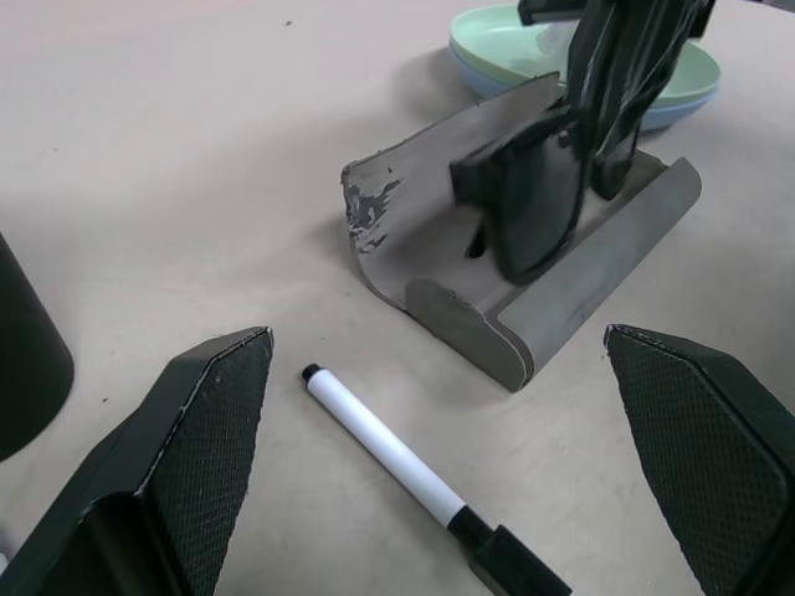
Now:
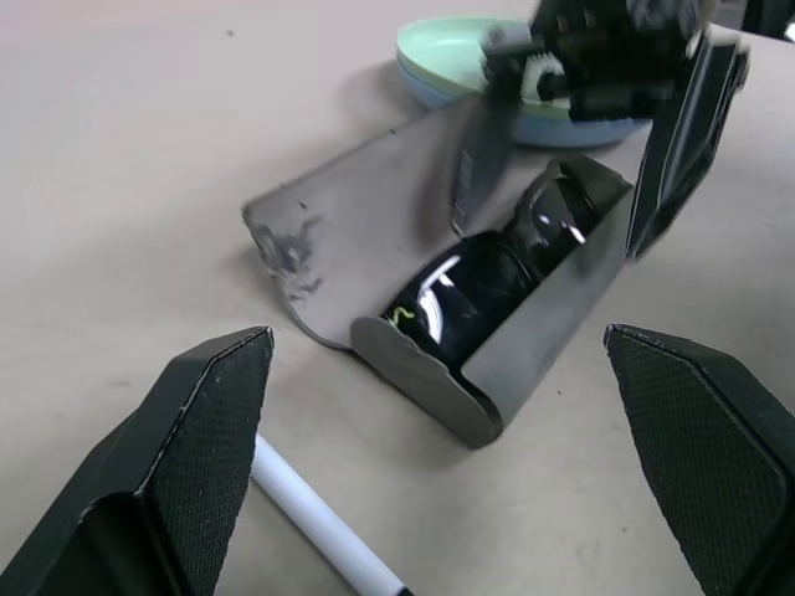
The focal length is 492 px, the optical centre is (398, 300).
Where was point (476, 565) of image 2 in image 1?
[508, 486]
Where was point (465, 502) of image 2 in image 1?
[500, 436]
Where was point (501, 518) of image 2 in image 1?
[532, 451]
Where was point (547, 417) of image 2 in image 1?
[578, 372]
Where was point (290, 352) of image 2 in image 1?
[348, 305]
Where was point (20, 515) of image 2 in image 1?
hidden
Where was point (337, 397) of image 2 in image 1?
[389, 345]
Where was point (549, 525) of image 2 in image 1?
[575, 460]
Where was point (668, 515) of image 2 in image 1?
on the gripper
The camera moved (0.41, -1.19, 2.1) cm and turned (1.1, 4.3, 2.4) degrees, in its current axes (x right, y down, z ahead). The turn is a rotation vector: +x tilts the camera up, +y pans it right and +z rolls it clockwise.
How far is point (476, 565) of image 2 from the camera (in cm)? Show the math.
In image 1: (508, 486)
Lens distortion: small
With the camera's turn undone = (508, 486) rotated by (-1.1, -4.3, -2.4) degrees = (478, 490)
Shift in y = 490 − 565 = -75 px
Pixels from centre = 490 − 300 = 190 px
Depth = (focal length × move down − pixels from centre × move ahead) / shift = (492 × (-1.19) − 190 × 2.1) / (-75) = (-585.48 − 399) / (-75) = -984.48 / (-75) = 13.1 cm
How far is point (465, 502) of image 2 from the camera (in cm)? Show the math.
In image 1: (500, 436)
Lens distortion: small
With the camera's turn undone = (500, 436) rotated by (-1.1, -4.3, -2.4) degrees = (468, 441)
Shift in y = 441 − 502 = -61 px
Pixels from centre = 441 − 300 = 141 px
Depth = (focal length × move down − pixels from centre × move ahead) / shift = (492 × (-1.19) − 141 × 2.1) / (-61) = (-585.48 − 296.1) / (-61) = -881.58 / (-61) = 14.5 cm
